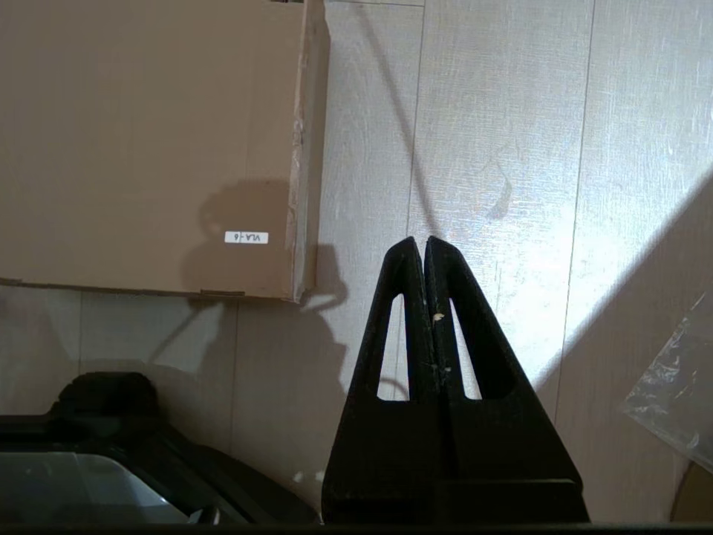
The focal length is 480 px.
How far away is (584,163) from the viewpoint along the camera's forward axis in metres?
0.556

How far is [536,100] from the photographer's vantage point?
22.05 inches

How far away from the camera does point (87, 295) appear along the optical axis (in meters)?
0.630

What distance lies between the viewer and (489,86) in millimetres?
565

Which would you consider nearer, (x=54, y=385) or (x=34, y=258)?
(x=34, y=258)

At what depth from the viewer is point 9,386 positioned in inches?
25.29

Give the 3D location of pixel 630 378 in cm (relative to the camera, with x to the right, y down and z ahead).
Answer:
(33.0, 13.4, 55.6)

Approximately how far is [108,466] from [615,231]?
1.888 feet

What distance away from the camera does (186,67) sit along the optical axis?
0.481m

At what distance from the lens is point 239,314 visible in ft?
2.028

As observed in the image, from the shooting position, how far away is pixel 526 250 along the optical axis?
567 mm

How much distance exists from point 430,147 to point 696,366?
0.414 meters

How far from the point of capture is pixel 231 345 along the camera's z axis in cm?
62.2

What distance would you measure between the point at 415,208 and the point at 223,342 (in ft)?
0.976

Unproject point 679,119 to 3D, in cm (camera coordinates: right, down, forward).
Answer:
(38.2, -17.6, 54.2)

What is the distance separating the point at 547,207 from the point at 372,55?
0.279 meters

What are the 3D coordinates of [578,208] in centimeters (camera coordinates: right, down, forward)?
(26.6, -7.1, 55.9)

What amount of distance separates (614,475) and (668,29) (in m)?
0.540

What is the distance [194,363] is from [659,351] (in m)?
0.575
